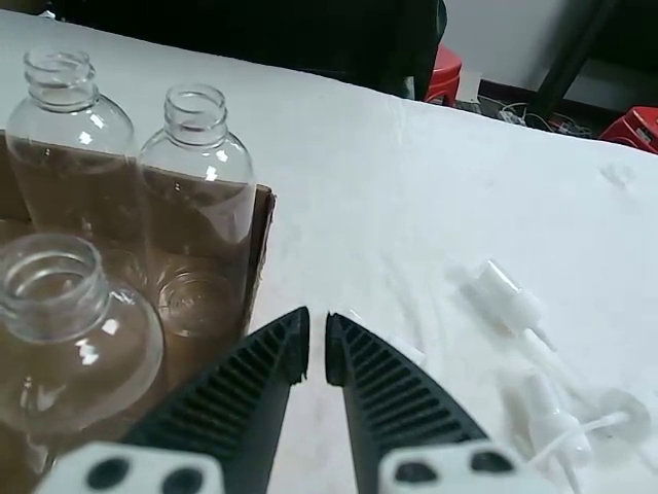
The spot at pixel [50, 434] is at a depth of 104mm.
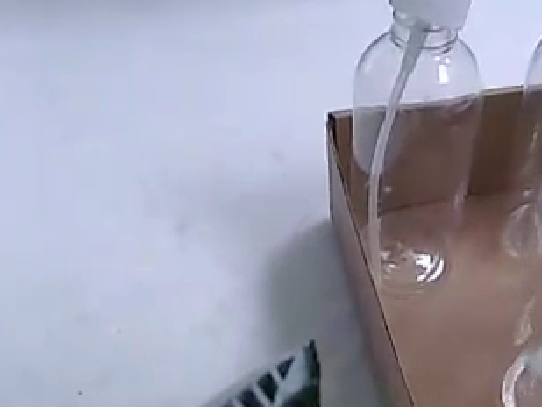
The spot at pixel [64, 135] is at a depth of 396mm.
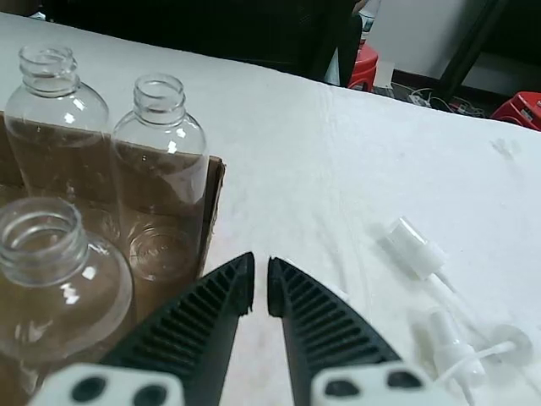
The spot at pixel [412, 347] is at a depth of 219mm.
